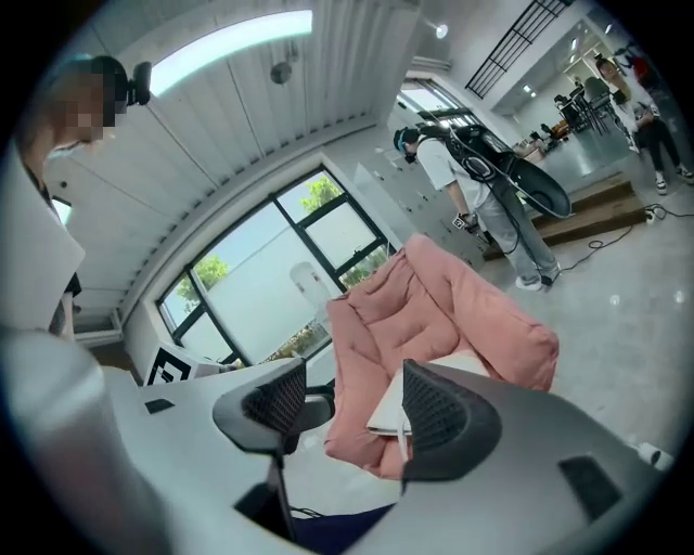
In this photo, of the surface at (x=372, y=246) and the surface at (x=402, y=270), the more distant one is the surface at (x=372, y=246).
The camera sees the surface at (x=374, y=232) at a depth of 2.34m.
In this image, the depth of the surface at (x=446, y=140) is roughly 0.78m.
